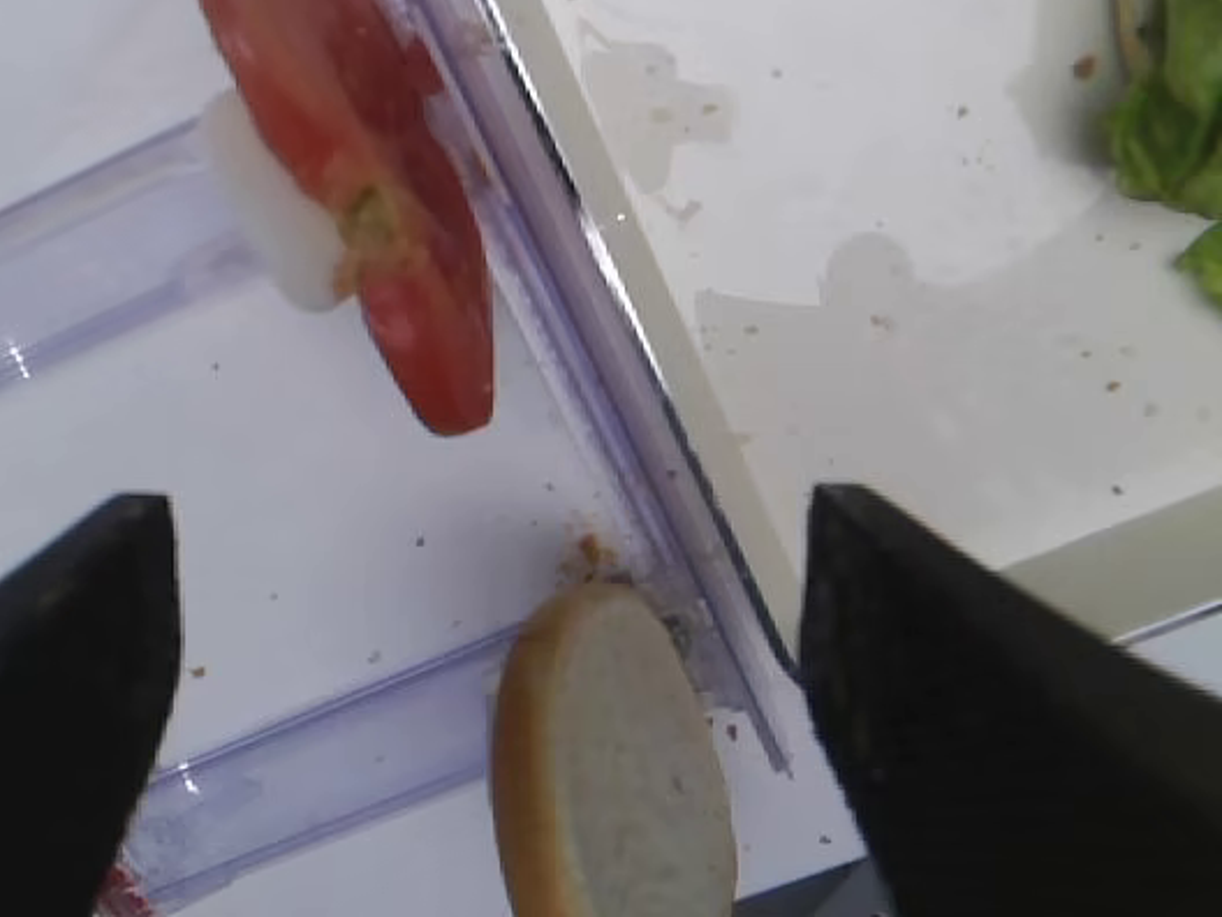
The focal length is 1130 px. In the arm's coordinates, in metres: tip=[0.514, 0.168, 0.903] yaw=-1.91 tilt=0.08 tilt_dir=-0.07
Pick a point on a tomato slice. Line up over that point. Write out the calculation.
Tomato slice: at (334, 89)
Spot straight below the gripper: (495, 314)
Gap right in the picture ~ -0.026 m
Gap up in the picture ~ 0.043 m
Picture right, in the arm's axes = (cos(yaw), sin(yaw)) = (cos(-1.91), sin(-1.91)) = (-0.333, -0.943)
Picture up, in the arm's axes = (-sin(yaw), cos(yaw)) = (0.943, -0.333)
Move = gap right * picture right + gap up * picture up = -0.026 * (-0.333, -0.943) + 0.043 * (0.943, -0.333) = (0.049, 0.010) m
New position = tip + move = (0.514, 0.168) + (0.049, 0.010) = (0.563, 0.178) m
Length of the move = sqrt(0.049**2 + 0.010**2) = 0.050 m
Lined up before moving (within 0.02 m)? 0.050 >= 0.02, so no
